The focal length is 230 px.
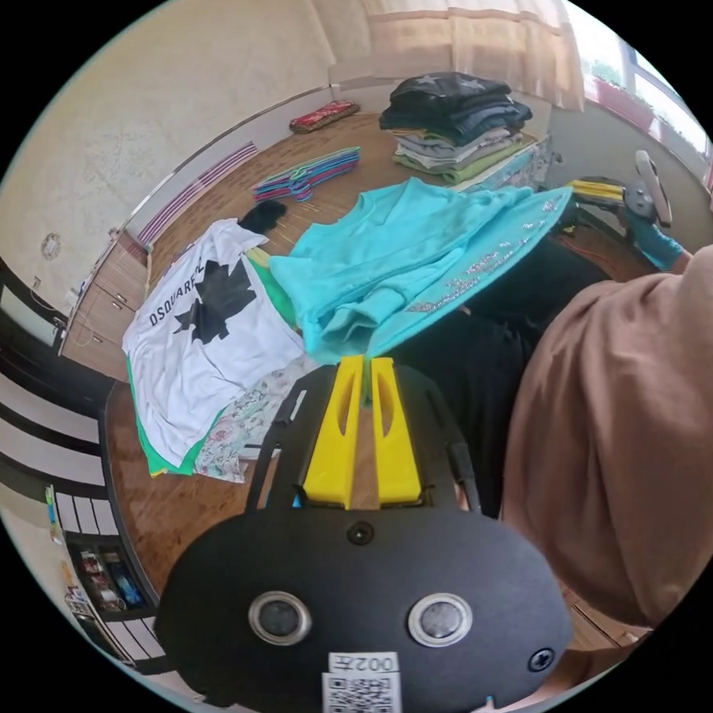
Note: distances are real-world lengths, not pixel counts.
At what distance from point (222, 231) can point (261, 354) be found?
1.614 ft

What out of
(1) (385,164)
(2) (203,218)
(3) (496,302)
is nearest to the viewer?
(3) (496,302)

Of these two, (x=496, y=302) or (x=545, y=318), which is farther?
(x=496, y=302)

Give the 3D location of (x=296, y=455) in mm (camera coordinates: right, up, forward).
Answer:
(-21, -33, 71)

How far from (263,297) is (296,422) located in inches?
17.53

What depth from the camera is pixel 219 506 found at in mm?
981

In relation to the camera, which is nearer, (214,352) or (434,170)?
(214,352)

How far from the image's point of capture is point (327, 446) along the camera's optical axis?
0.246ft

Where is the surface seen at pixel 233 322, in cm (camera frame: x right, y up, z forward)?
(-27.3, 7.5, 45.8)

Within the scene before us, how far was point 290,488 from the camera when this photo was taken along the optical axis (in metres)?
0.06

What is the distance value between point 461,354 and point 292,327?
0.34 meters

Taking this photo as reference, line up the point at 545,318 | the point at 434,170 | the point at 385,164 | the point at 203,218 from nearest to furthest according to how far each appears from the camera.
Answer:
1. the point at 545,318
2. the point at 434,170
3. the point at 385,164
4. the point at 203,218

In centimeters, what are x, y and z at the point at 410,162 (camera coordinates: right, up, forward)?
(19.2, 73.2, 65.4)

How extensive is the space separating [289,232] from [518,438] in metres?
0.78

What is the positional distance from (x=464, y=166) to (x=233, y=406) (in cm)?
102.2

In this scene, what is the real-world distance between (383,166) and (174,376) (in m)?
1.03

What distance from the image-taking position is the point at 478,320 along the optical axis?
323 millimetres

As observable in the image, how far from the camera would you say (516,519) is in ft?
0.57

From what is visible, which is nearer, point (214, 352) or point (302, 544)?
point (302, 544)

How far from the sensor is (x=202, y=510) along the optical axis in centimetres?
99.2

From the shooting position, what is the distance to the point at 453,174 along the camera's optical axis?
1.815 feet

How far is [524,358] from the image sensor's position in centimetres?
24.4

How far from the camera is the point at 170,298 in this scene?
2.094 ft
